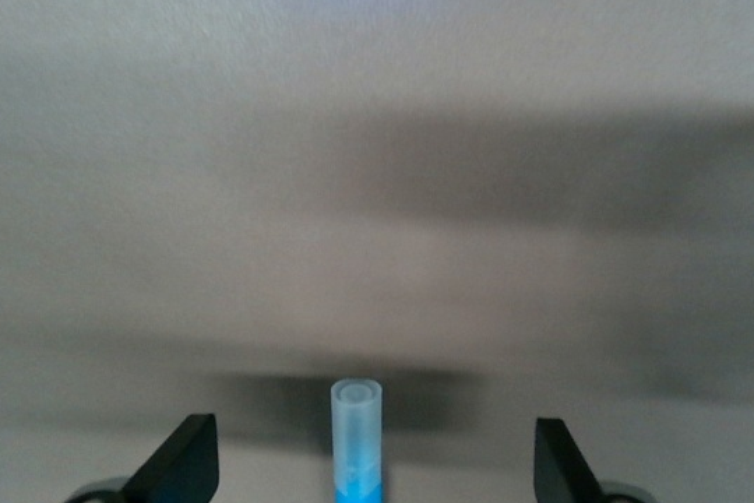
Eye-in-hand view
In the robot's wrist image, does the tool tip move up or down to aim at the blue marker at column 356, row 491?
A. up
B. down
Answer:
B
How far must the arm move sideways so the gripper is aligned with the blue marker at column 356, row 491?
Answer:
Left: 0.009 m
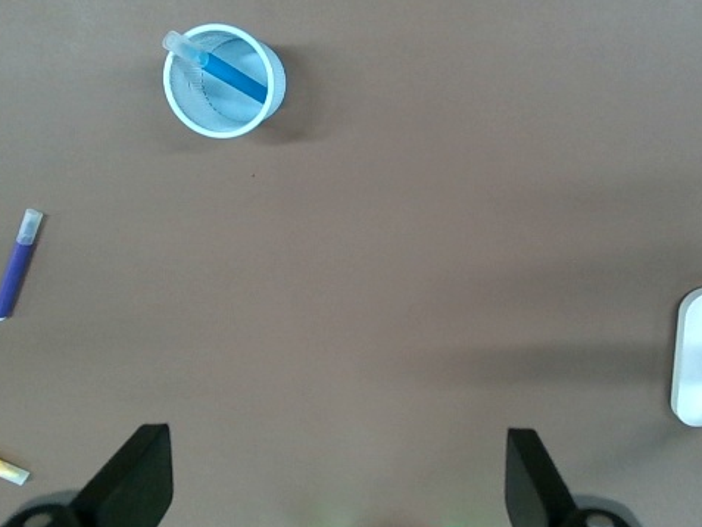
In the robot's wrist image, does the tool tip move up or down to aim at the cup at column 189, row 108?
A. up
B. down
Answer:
A
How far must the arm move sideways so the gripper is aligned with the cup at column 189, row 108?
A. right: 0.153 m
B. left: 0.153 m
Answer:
B
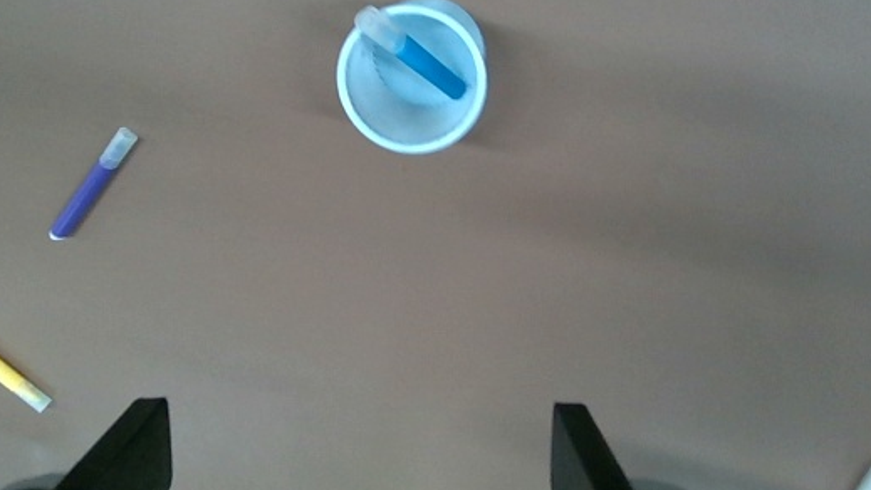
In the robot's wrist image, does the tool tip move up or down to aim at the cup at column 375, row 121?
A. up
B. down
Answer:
A
